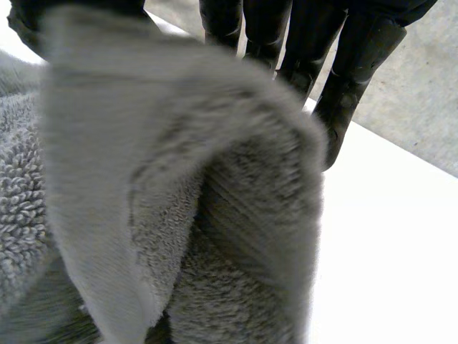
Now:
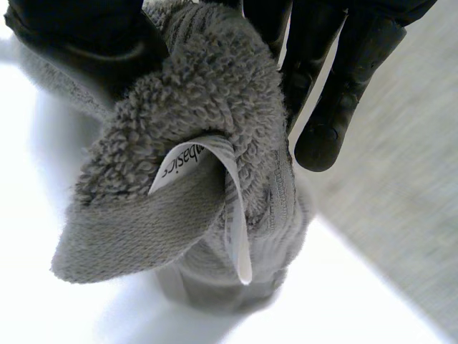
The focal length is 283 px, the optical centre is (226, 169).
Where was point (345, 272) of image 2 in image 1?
[358, 160]
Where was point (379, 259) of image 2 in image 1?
[394, 141]
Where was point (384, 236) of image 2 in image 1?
[395, 116]
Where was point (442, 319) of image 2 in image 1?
out of view
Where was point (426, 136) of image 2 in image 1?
out of view
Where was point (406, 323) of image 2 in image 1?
[432, 193]
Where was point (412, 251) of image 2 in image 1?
[428, 123]
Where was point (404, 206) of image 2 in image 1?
[411, 75]
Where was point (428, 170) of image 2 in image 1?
[432, 23]
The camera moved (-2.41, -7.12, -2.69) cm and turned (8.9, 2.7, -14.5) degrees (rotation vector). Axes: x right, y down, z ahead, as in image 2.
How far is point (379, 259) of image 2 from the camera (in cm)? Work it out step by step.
In image 1: (394, 141)
Lens distortion: small
Corrected for the turn = (394, 141) rotated by (-8.9, -2.7, 14.5) degrees = (374, 225)
Parallax in y = 225 - 259 = -34 px
Pixels from centre = 225 - 169 = 56 px
Depth = (focal length × move down - pixels from centre × move ahead) / parallax = (283 × (-7.12) - 56 × (-2.69)) / (-34) = (-2014.96 - (-150.64)) / (-34) = -1864.32 / (-34) = 54.8 cm
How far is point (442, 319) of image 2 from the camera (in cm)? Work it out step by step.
In image 1: out of view, so can't triangulate
Depth ≈ 50.5 cm
